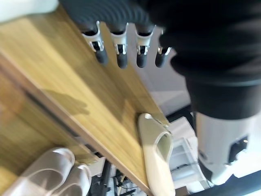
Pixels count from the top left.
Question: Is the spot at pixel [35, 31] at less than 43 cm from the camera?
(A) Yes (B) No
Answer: A

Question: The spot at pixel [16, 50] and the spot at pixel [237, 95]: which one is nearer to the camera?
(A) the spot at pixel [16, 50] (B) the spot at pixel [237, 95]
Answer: B

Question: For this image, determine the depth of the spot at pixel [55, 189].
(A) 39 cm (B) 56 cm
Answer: A

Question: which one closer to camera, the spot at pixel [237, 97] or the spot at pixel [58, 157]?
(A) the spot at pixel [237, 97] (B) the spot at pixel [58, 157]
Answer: A

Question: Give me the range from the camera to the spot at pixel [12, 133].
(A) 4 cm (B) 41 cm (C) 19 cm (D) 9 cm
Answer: B

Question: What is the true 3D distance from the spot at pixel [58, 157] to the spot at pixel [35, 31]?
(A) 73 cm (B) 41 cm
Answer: B

